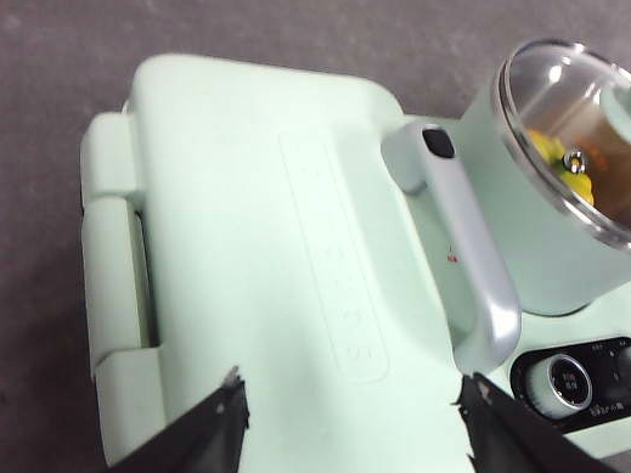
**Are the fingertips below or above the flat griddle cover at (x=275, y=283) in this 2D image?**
The fingertips appear below the flat griddle cover at (x=275, y=283) in the 2D image.

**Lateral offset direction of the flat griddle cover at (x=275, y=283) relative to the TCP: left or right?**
The answer is left.

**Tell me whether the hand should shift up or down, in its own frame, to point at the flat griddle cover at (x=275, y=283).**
It's down.

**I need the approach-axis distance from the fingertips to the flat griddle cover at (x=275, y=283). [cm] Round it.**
Approximately 12 cm.

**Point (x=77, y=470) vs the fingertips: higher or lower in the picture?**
In the picture, point (x=77, y=470) appears lower than the fingertips.

